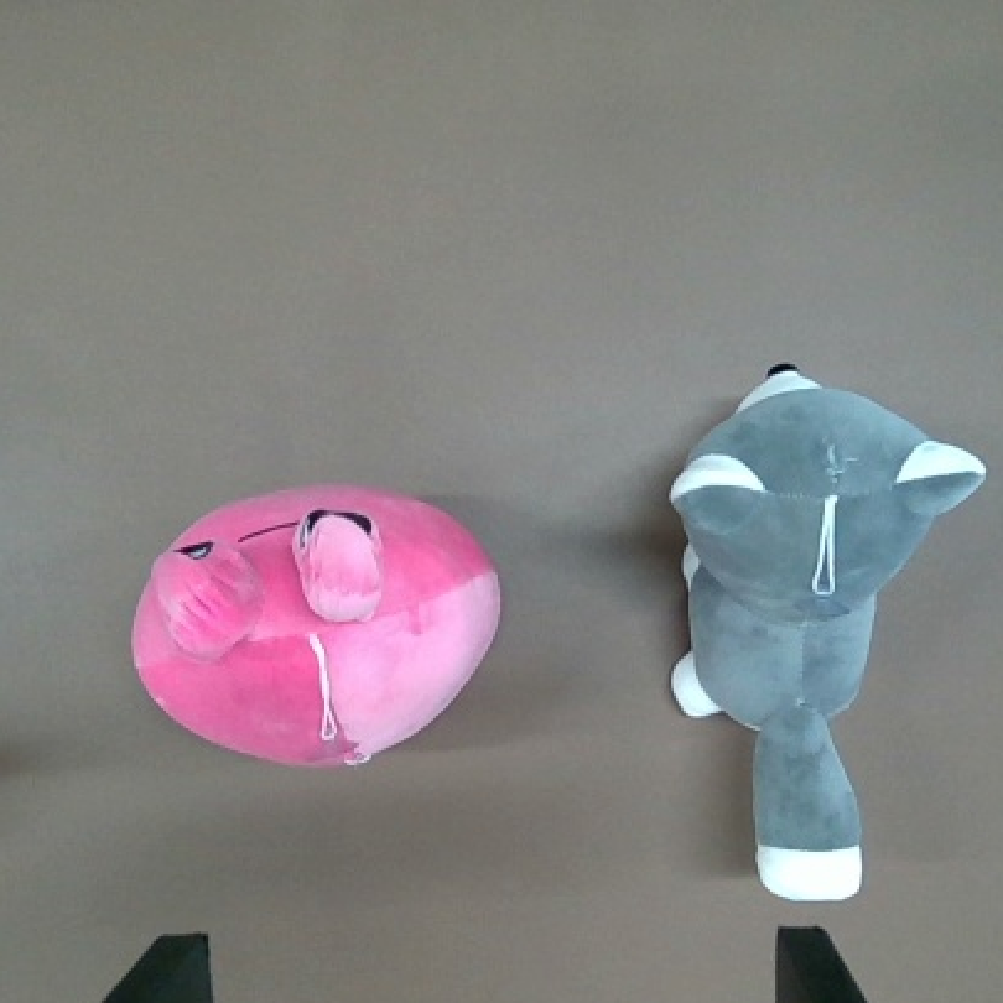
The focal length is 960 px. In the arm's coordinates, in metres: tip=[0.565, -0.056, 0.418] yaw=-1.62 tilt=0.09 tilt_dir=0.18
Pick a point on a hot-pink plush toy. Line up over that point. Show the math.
Hot-pink plush toy: pixel (313, 620)
Where the gripper would land: (549, 676)
Error right in the picture ≈ -0.101 m
Error up in the picture ≈ 0.044 m
Picture right, in the arm's axes = (cos(yaw), sin(yaw)) = (cos(-1.62), sin(-1.62)) = (-0.049, -0.999)
Picture up, in the arm's axes = (-sin(yaw), cos(yaw)) = (0.999, -0.049)
Move = error right · picture right + error up · picture up = -0.101 · (-0.049, -0.999) + 0.044 · (0.999, -0.049) = (0.049, 0.099) m
Target = tip + move = (0.565, -0.056) + (0.049, 0.099) = (0.614, 0.043) m
Distance to move = √(0.049² + 0.099²) = 0.110 m
Already lined up (within 0.02 m)? 0.110 ≥ 0.02, so no
